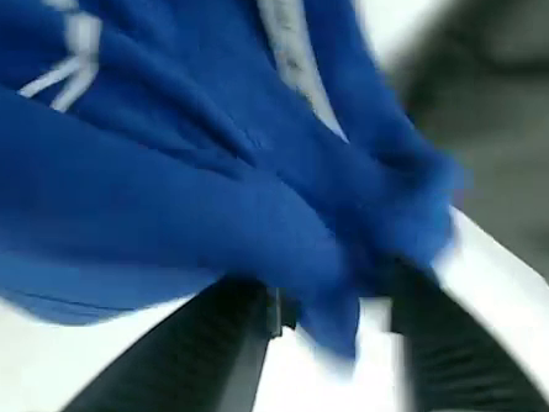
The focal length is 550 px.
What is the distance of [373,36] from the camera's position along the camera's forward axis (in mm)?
175

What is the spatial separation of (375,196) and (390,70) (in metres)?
0.048

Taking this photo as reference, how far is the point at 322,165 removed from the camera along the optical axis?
0.159 m

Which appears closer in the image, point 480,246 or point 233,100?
point 233,100

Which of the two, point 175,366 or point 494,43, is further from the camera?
point 494,43

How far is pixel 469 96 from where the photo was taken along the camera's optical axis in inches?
6.20

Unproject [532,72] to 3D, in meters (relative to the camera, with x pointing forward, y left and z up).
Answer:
(0.154, -0.074, 0.039)

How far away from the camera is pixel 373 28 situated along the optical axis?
0.174 m

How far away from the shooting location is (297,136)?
160 mm

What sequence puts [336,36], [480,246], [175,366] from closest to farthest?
[175,366] < [336,36] < [480,246]

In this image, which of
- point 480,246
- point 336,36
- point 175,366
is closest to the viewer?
point 175,366

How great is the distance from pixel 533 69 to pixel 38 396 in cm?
20.6

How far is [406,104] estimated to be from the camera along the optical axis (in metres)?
0.165

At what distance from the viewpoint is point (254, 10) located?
0.156m

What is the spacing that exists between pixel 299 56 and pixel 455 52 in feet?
0.156

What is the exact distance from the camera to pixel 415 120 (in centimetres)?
16.1

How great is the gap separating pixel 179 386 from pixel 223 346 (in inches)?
0.49

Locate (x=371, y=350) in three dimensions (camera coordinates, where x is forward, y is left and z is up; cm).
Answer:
(21.5, -3.8, -5.6)

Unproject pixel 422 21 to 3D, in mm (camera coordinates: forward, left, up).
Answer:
(173, -47, 59)

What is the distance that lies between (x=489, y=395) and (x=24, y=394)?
0.188 metres

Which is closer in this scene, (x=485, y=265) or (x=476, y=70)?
(x=476, y=70)

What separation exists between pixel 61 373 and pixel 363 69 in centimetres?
15.6

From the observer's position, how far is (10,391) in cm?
21.8
